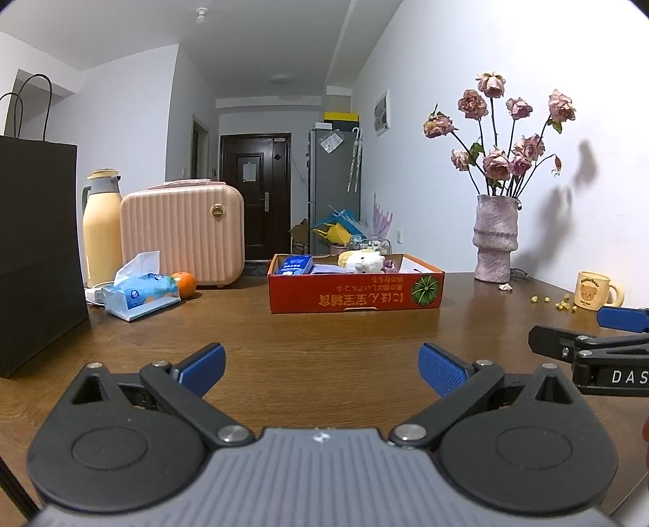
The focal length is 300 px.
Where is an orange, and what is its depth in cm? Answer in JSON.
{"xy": [185, 284], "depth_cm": 58.7}
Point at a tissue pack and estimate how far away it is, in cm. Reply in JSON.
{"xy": [140, 292], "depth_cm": 47.2}
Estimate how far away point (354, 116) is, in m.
3.15
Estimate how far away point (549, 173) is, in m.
0.70
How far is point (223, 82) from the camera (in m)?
3.49
